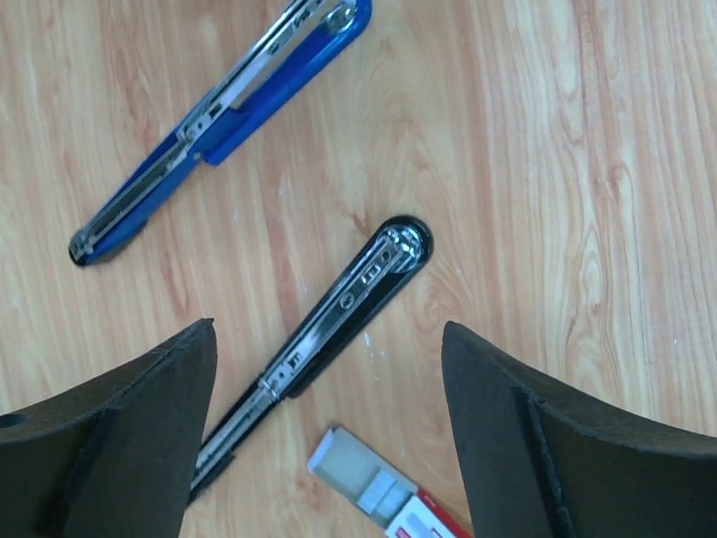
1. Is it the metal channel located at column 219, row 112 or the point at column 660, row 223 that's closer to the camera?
The point at column 660, row 223.
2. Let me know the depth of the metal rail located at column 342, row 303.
About 295 millimeters.
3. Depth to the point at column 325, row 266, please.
About 326 millimeters.
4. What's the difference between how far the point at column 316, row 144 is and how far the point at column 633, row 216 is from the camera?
About 53 millimeters.
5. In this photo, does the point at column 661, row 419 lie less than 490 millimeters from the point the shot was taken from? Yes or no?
Yes.
